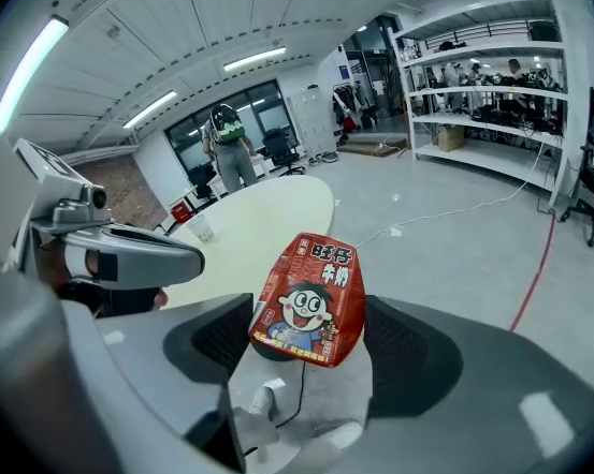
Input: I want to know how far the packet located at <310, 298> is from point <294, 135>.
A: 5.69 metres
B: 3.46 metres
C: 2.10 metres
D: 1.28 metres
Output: A
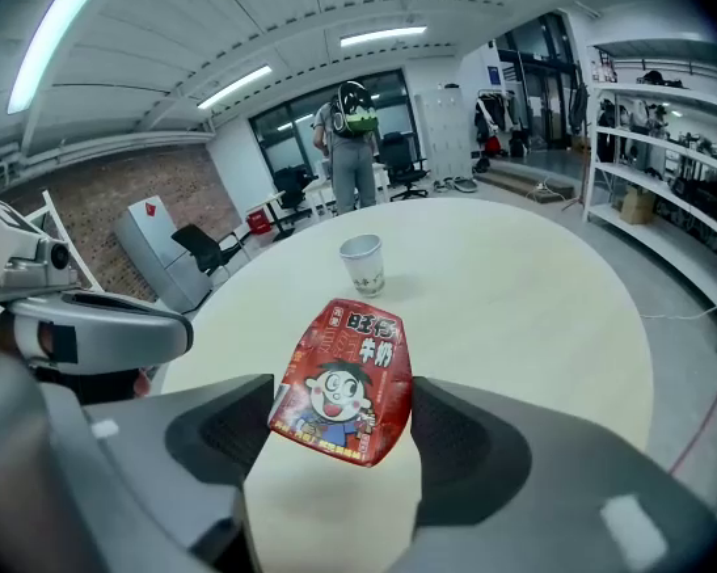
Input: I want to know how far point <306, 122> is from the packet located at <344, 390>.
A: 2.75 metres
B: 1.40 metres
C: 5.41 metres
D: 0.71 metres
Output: C
